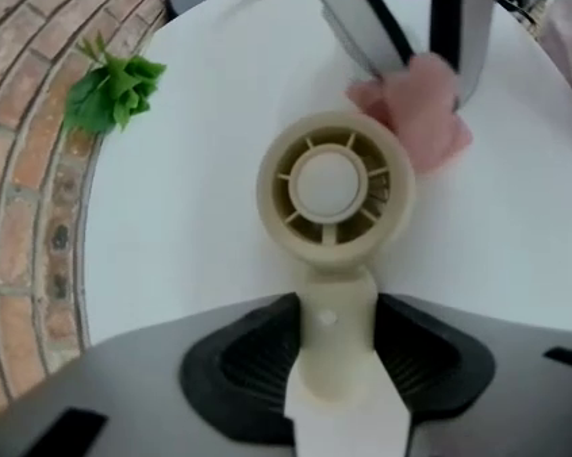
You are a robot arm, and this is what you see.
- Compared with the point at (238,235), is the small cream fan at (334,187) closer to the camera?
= yep
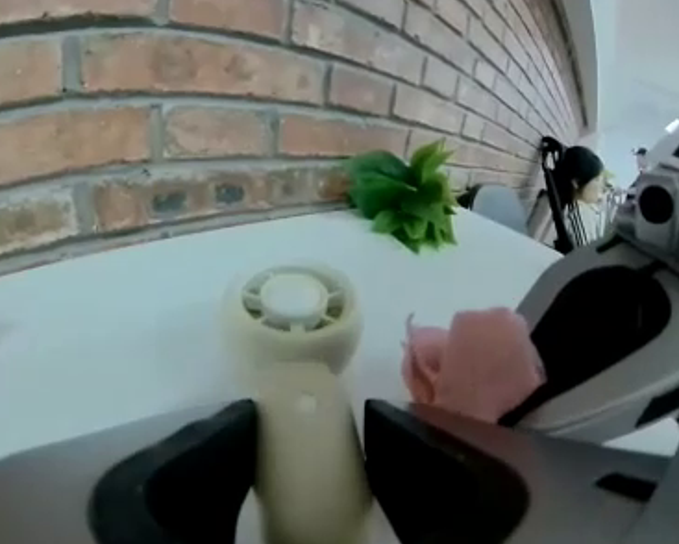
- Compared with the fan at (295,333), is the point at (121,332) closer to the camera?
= nope
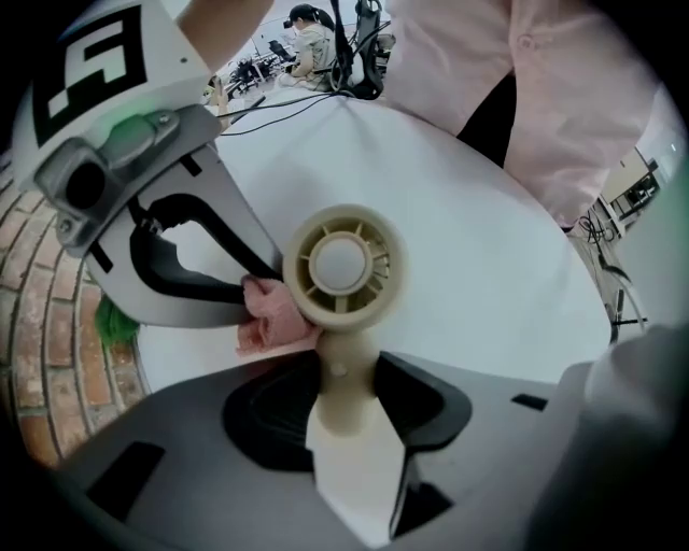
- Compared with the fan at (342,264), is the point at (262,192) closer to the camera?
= nope
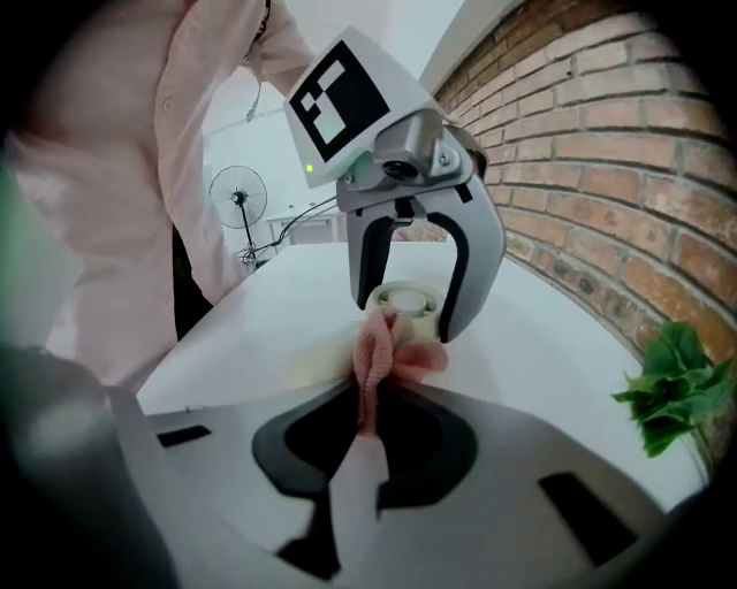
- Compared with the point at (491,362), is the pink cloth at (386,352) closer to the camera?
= yep
